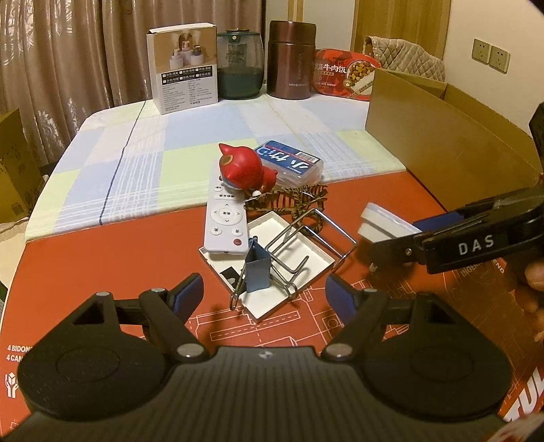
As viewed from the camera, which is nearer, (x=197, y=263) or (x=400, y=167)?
(x=197, y=263)

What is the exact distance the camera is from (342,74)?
0.56m

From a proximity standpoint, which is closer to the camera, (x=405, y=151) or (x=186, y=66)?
(x=405, y=151)

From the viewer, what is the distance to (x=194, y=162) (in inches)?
13.47

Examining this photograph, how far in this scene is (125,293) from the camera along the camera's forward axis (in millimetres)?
191

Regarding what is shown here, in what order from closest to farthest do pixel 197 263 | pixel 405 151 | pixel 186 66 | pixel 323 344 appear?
1. pixel 323 344
2. pixel 197 263
3. pixel 405 151
4. pixel 186 66

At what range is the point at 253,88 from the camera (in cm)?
53.6

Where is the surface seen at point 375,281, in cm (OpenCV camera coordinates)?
(10.0, 6.0, 21.0)

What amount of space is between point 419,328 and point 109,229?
0.947 ft

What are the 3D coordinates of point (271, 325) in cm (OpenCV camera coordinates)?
(0.4, 8.2, 17.8)

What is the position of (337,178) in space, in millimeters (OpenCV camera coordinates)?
(94, -49, 323)

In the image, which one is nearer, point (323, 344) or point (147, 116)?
point (323, 344)

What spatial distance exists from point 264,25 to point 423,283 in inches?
57.65

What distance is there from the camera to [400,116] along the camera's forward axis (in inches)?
13.37

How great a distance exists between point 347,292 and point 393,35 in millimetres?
899

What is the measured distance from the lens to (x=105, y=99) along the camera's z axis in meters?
1.11

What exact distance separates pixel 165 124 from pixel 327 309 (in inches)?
16.81

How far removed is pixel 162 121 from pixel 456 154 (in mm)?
501

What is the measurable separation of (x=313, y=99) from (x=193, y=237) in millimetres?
482

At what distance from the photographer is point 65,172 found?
1.064ft

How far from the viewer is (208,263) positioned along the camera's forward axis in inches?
8.47

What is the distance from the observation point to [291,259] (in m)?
0.23

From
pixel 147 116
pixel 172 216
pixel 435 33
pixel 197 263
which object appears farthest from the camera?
pixel 435 33
